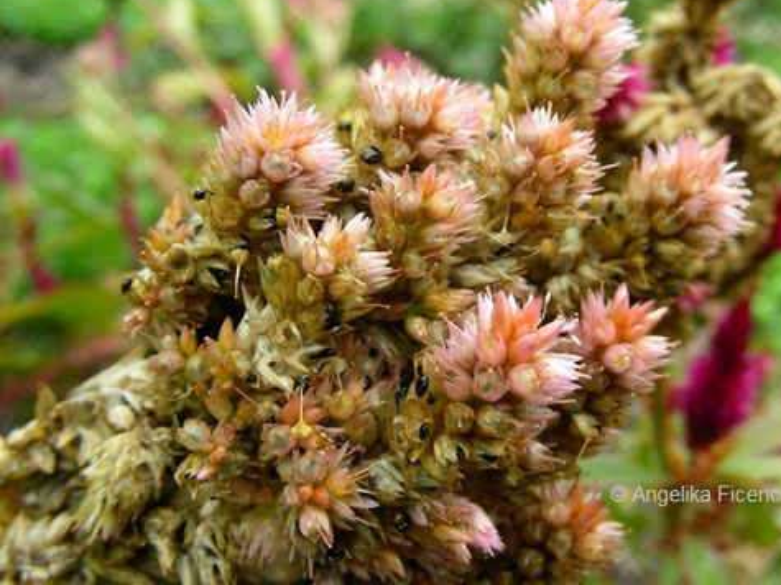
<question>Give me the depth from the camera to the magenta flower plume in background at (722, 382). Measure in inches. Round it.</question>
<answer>Its depth is about 15 in.</answer>
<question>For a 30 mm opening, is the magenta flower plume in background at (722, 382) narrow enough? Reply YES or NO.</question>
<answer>YES</answer>
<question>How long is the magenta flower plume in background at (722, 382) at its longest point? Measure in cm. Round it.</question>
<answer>It comes to about 4 cm.</answer>
